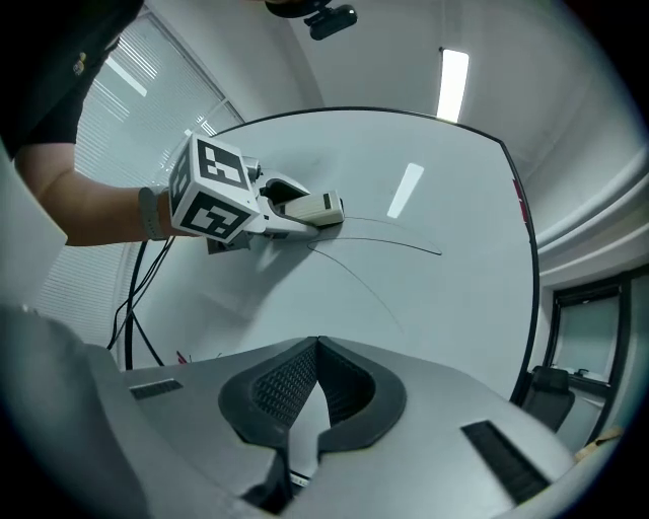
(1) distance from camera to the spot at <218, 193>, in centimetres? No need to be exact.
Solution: Approx. 9 cm.
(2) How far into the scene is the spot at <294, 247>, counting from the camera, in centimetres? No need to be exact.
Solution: Approx. 26 cm.
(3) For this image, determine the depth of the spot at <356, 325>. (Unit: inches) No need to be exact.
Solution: Approx. 8 in.
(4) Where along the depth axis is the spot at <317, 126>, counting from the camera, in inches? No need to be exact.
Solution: Approx. 14 in.
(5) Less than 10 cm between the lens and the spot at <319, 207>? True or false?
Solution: False.
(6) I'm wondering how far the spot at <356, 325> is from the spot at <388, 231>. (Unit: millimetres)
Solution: Approx. 153 mm.
